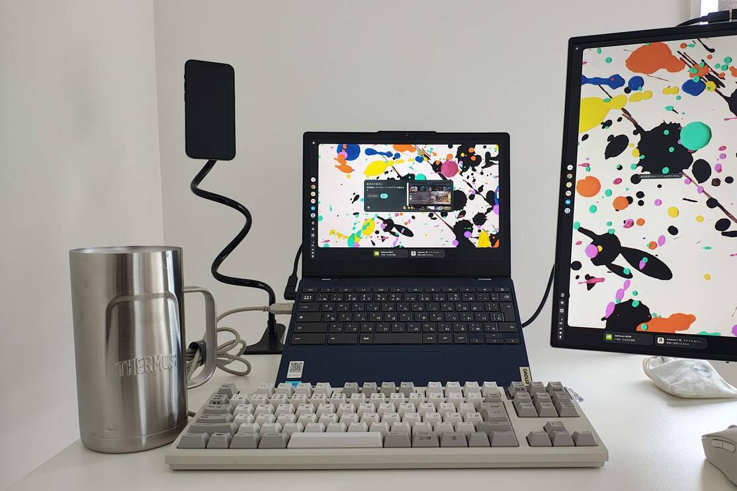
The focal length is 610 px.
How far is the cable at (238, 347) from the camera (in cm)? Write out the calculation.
Edge pixels: (188, 377), (291, 302)
True size ≈ 16.2 cm
Apparent size = √((291 - 188)² + (377 - 302)²) = 127 px
Depth = focal length × true size / apparent size = 610 × 16.2 / 127 = 77.8 cm
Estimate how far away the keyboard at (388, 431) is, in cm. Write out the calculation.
Edge pixels: (170, 448), (606, 448)
True size ≈ 40.6 cm
Apparent size = 606 - 170 = 436 px
Depth = focal length × true size / apparent size = 610 × 40.6 / 436 = 56.8 cm
